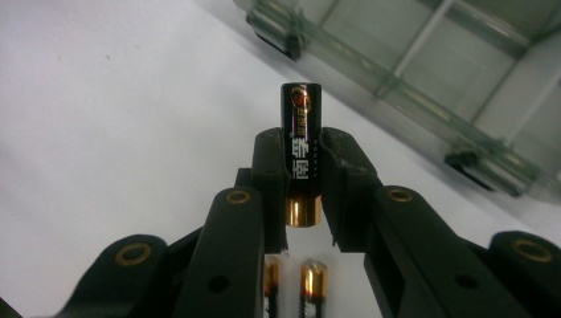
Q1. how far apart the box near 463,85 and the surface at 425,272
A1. about 0.13 m

